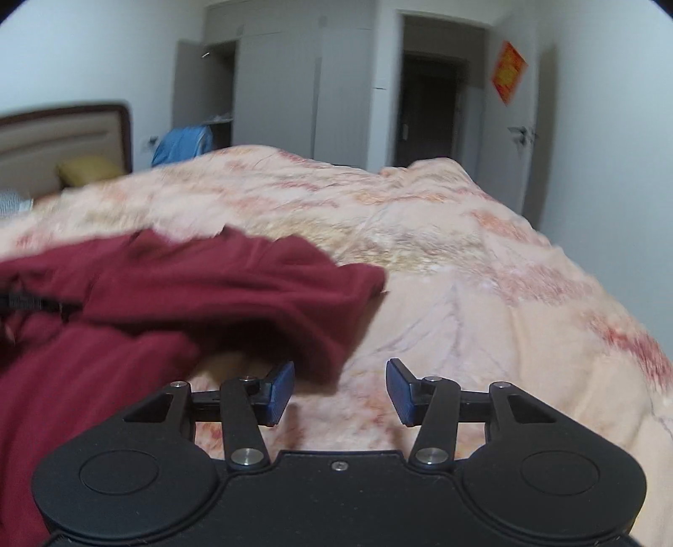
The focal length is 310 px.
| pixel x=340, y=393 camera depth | 17.9 centimeters |
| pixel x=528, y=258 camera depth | 36.7 centimeters |
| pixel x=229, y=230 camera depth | 38.5 centimeters |
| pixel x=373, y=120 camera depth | 237.7 centimeters |
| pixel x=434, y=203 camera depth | 61.5 centimeters |
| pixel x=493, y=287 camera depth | 28.9 centimeters |
